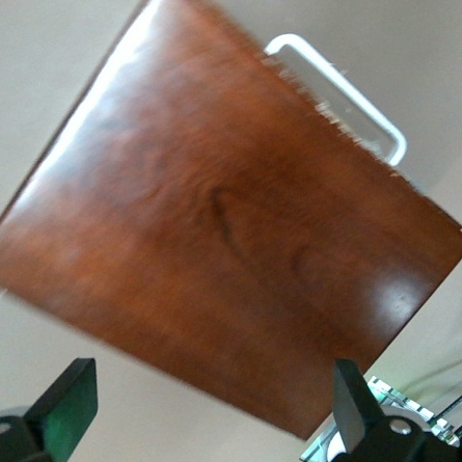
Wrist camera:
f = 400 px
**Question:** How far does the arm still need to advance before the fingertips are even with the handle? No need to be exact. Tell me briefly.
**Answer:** About 348 millimeters.

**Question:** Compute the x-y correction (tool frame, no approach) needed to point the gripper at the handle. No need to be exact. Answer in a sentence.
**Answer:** Shift 72 millimeters to the right and 248 millimeters up.

